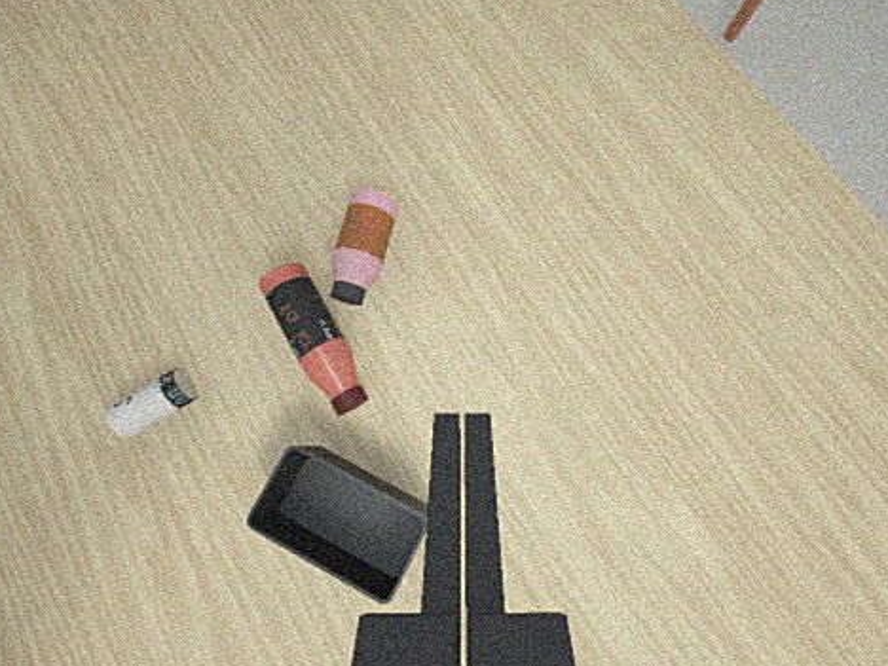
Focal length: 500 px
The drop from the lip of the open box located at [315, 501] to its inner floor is 6.3 centimeters.
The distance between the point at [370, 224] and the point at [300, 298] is 9.0 centimeters.
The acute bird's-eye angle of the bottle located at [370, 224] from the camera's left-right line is 77°.
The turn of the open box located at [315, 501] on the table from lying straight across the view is 28°.
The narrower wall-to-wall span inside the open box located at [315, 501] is 6.0 centimeters.
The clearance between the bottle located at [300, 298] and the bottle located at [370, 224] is 0.7 centimeters.
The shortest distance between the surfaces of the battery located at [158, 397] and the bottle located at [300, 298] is 9.5 centimeters.
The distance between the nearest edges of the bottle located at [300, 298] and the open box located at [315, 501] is 3.0 centimeters.
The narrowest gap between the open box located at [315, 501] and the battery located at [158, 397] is 10.8 centimeters.
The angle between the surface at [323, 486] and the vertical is 90°.
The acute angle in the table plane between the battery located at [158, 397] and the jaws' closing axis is 32°.
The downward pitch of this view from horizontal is 77°.
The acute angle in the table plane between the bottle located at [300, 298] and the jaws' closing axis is 59°.
